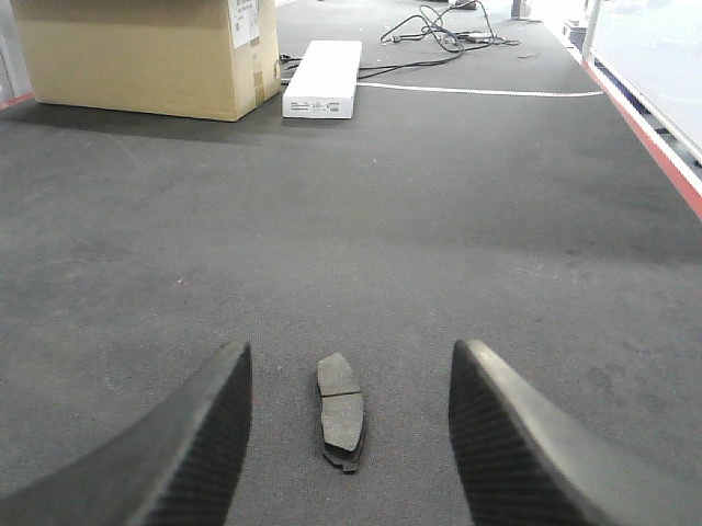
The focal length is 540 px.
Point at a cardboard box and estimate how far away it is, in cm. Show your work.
Pixel: (199, 59)
Endpoints: (26, 60), (276, 60)
Size in the image = 276 − 26 = 250 px
True size ≈ 49.5 cm
Depth = focal length × true size ÷ size in the image = 540 × 49.5 ÷ 250 = 106.9 cm
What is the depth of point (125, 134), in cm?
99.1
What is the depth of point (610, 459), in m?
0.07
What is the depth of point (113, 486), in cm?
6.6
